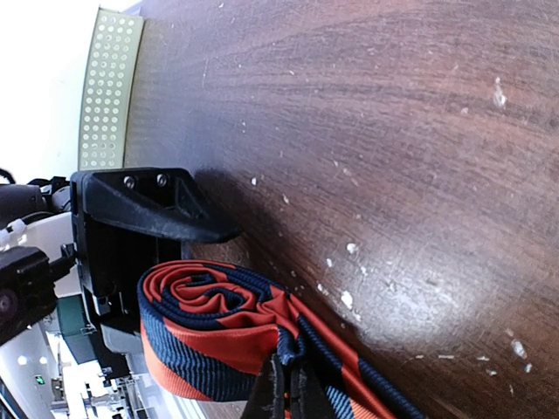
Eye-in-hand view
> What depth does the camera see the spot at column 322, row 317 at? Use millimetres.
91 mm
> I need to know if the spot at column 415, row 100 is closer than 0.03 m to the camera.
No
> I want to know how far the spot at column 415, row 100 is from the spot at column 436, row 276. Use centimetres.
4.2 cm
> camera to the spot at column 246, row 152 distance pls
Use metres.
0.124 m
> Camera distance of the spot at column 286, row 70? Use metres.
0.101 m
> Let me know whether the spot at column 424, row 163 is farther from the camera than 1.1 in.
Yes
